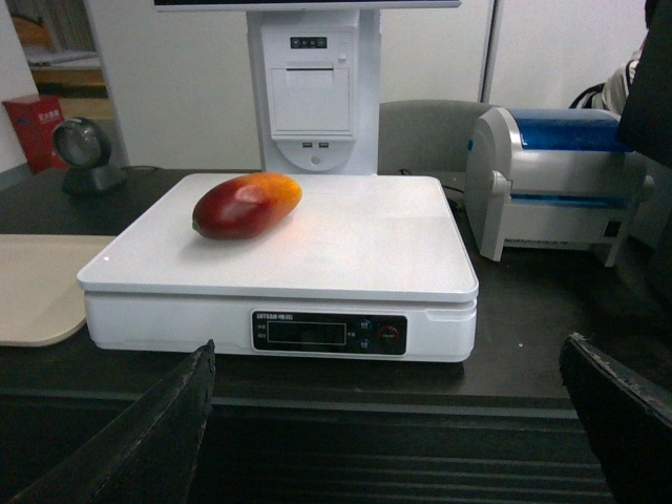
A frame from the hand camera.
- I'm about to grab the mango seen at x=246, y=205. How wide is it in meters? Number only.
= 0.059
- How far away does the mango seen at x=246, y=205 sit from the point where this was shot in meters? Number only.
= 0.398
